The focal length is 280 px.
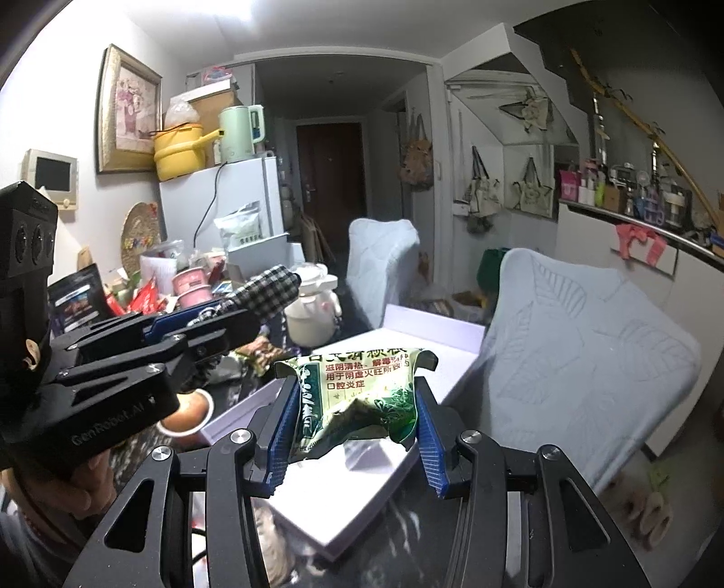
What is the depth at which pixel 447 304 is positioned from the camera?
1.998 metres

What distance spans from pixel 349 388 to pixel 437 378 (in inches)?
12.26

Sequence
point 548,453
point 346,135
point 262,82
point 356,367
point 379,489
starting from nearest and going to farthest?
point 548,453, point 356,367, point 379,489, point 262,82, point 346,135

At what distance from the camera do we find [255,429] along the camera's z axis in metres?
0.081

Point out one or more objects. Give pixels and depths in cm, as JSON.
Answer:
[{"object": "green crinkled packet", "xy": [358, 398], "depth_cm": 10.5}, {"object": "box", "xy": [362, 489], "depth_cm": 27.8}, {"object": "scrunchie", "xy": [267, 294], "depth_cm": 14.9}]

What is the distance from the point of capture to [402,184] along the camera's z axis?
9.421 feet

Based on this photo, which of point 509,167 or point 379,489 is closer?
point 379,489

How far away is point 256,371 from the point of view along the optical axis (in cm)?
49.0

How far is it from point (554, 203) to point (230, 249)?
98.50 inches

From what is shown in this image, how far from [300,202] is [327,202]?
0.384 meters

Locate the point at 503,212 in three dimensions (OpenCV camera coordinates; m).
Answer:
(1.179, -0.769, 1.917)

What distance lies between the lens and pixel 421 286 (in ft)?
6.982

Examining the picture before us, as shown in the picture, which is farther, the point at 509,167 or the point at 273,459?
the point at 509,167

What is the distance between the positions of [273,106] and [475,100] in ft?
7.040

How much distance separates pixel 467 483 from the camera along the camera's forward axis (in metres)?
0.061

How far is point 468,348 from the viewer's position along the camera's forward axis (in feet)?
1.659

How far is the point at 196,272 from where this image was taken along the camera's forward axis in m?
0.525

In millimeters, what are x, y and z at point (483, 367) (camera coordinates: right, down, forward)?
(265, 124, 533)
